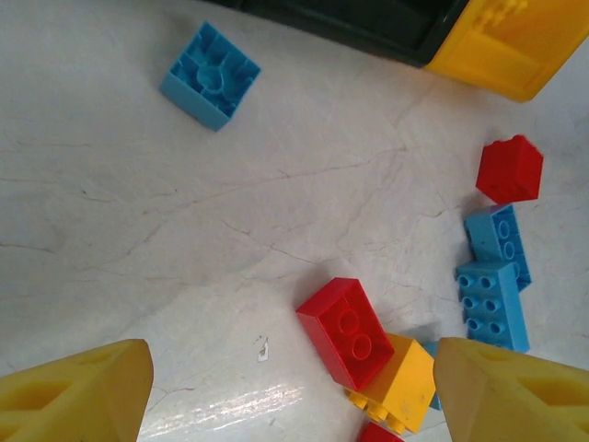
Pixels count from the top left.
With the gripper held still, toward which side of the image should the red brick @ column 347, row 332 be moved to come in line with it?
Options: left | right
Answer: left
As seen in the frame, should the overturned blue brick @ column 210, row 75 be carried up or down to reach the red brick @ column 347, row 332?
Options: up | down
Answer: down
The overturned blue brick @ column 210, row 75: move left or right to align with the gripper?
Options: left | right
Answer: right
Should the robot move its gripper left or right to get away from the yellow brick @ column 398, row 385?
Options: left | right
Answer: left
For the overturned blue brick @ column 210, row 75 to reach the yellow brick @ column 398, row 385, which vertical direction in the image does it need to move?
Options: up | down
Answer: down
